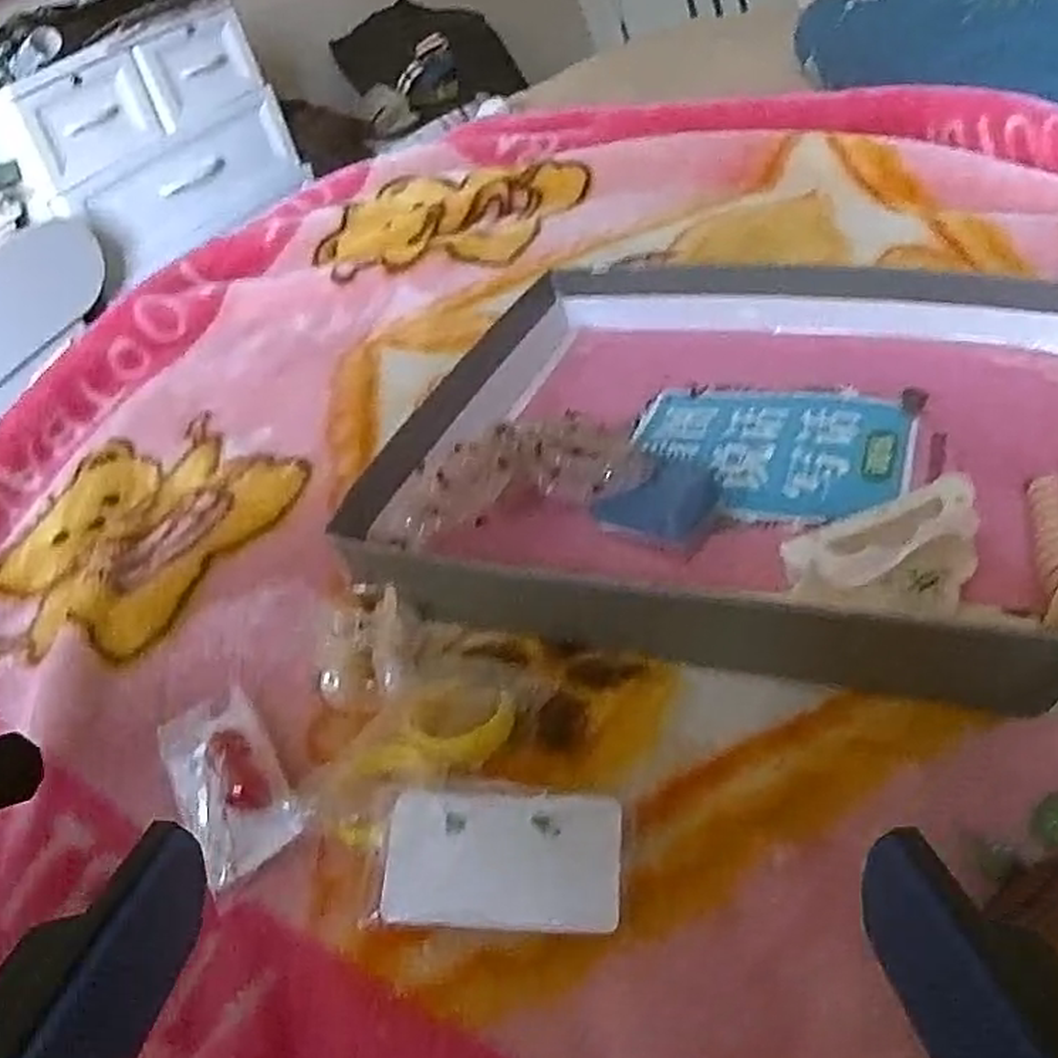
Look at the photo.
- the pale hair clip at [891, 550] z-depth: 10.4 in
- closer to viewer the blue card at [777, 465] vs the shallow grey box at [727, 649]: the shallow grey box
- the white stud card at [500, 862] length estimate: 2.7 in
